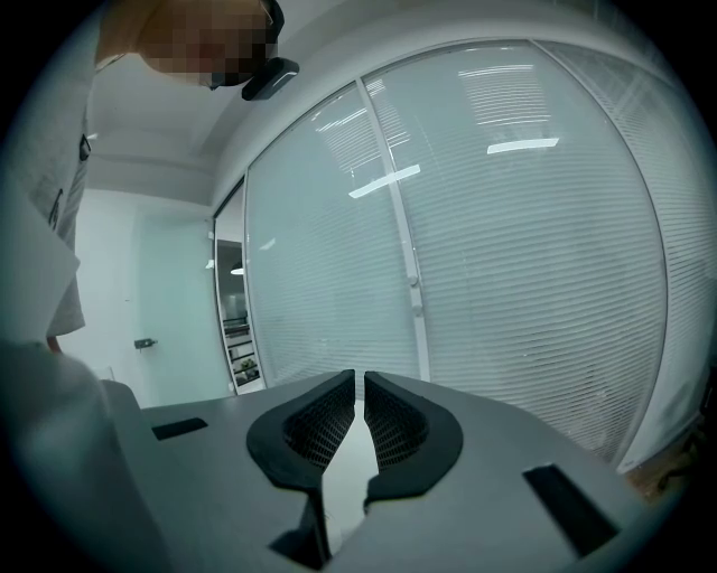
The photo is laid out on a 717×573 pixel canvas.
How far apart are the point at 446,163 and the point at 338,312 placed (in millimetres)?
710

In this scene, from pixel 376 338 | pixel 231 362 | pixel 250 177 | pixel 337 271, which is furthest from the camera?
pixel 231 362

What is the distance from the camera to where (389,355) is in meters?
0.609

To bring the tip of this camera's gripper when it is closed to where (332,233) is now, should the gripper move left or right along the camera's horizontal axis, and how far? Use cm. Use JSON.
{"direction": "left", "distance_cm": 11.1}

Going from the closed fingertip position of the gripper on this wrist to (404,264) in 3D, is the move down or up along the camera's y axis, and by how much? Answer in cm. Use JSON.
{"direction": "up", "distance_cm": 12.7}

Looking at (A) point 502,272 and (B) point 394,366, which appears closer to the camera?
(A) point 502,272

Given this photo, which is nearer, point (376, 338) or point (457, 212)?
point (457, 212)

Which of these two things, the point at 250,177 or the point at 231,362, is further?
the point at 231,362

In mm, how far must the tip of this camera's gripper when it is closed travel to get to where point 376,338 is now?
553

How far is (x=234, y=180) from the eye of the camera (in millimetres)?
1199

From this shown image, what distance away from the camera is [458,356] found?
0.485 metres

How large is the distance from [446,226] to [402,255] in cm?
17.6

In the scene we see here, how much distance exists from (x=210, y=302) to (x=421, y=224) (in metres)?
1.978

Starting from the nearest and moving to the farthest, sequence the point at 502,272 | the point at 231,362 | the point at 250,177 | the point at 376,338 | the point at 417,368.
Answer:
the point at 502,272 < the point at 417,368 < the point at 376,338 < the point at 250,177 < the point at 231,362

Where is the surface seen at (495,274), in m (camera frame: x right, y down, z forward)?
(0.413, -0.033, 0.431)

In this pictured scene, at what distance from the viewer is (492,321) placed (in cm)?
43.7

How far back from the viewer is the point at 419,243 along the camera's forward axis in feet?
1.781

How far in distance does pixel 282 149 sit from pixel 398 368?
1417 millimetres

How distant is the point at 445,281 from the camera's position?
1.665ft

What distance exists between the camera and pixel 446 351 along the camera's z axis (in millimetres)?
506

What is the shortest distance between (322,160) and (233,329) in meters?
2.223

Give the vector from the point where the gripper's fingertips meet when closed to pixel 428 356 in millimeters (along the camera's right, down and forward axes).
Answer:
(235, 180, 404)

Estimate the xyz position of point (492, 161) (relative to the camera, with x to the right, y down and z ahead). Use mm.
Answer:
(445, -416, 401)

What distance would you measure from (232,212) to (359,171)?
164.4 centimetres

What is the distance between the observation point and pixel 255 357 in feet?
3.375

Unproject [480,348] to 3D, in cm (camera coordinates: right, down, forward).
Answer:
(38.4, 20.0, 45.3)

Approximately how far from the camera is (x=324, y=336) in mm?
754
